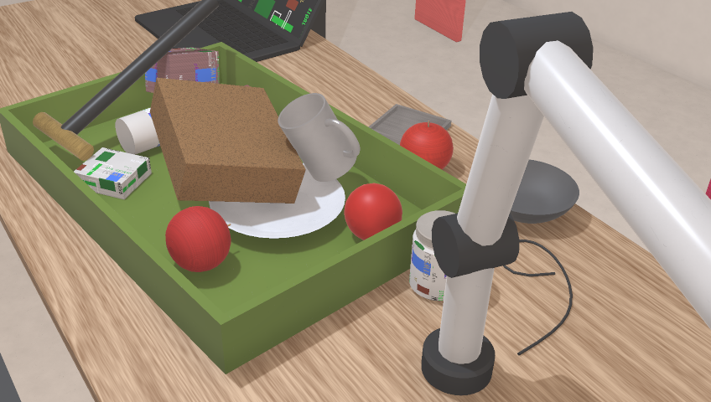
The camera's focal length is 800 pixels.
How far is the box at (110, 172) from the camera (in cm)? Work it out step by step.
Actual size ≈ 9.2 cm
Opposite edges: (79, 165), (143, 180)
Apparent size = √((143 − 79)² + (180 − 165)²) = 66 px
Depth = focal length × actual size / apparent size = 800 × 9.2 / 66 = 111.5 cm
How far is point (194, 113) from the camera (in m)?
1.117
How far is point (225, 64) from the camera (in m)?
1.416
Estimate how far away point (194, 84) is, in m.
1.183
